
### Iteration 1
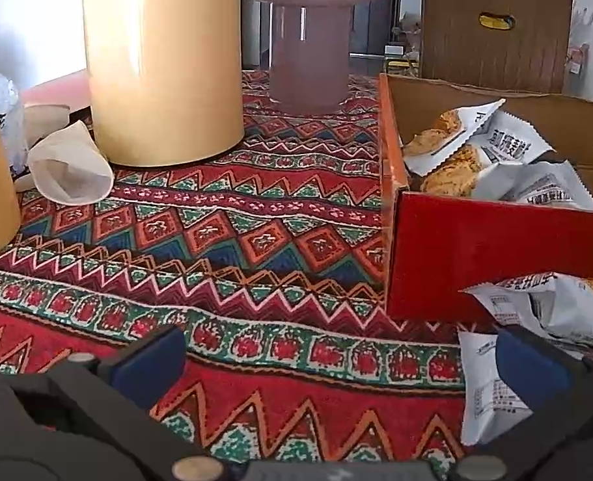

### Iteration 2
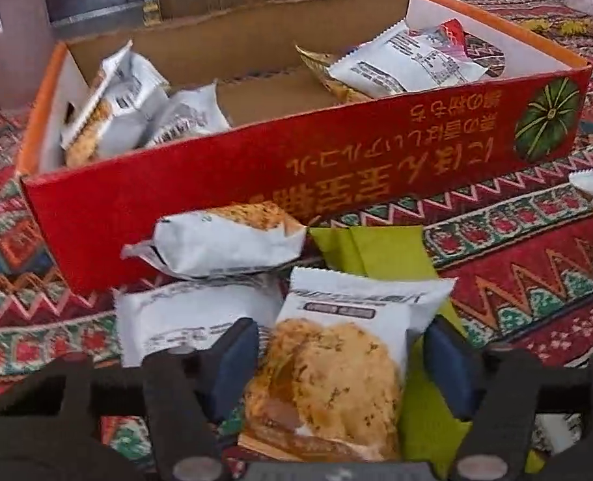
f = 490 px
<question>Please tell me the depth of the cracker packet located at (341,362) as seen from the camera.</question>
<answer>122 mm</answer>
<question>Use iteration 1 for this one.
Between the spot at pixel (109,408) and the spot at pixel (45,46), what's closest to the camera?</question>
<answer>the spot at pixel (109,408)</answer>
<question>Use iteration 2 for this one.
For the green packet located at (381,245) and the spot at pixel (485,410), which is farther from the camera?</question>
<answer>the green packet located at (381,245)</answer>
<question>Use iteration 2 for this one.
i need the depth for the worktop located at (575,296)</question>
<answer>199 mm</answer>
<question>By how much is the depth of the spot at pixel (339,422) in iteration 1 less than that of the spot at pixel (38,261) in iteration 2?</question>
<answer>63 mm</answer>
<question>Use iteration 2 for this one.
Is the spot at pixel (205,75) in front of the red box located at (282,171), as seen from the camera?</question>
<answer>no</answer>
